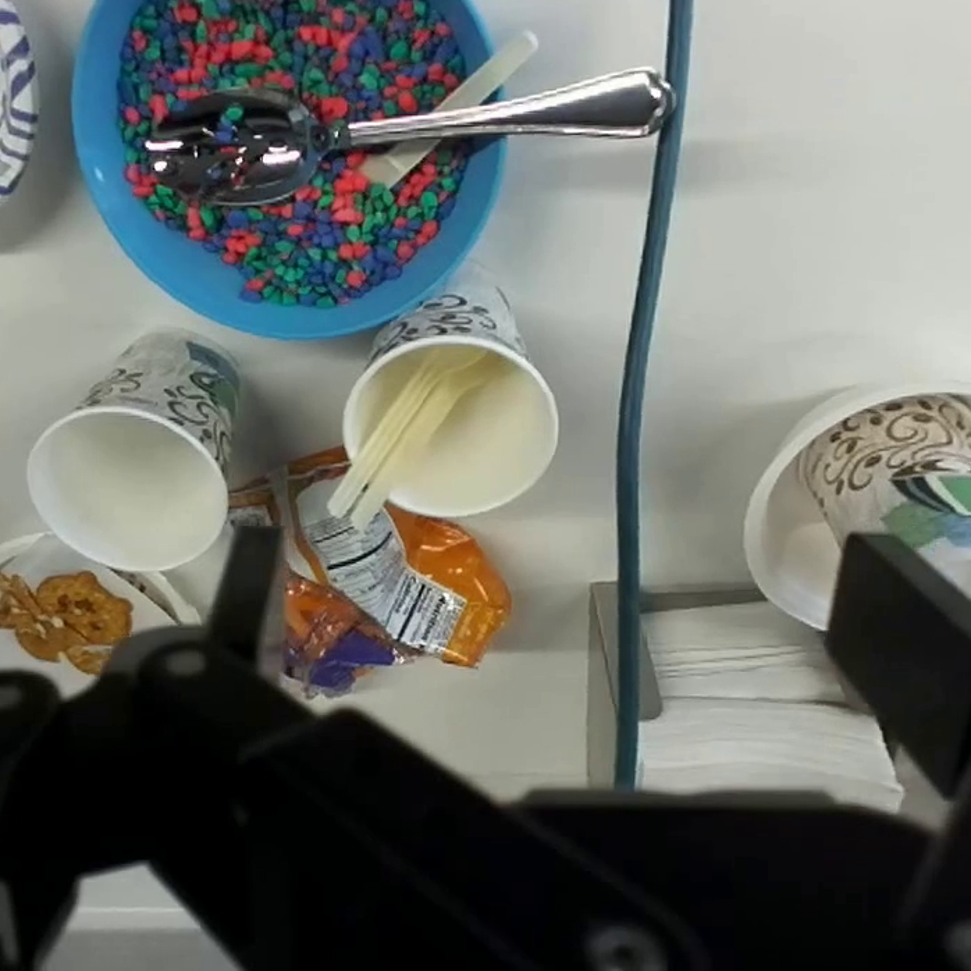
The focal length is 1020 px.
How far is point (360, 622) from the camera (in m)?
0.57
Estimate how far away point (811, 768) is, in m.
0.50
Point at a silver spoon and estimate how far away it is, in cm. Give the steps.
Location: (235, 159)
Opposite edges: (147, 152), (659, 126)
Span in the image = √((659 − 147)² + (152 − 126)²) = 513 px
Physical span ≈ 20.6 cm
Depth = focal length × physical span ÷ span in the image = 1020 × 20.6 ÷ 513 = 41.0 cm
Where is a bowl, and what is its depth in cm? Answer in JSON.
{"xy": [173, 259], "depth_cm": 45.8}
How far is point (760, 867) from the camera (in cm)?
8.7
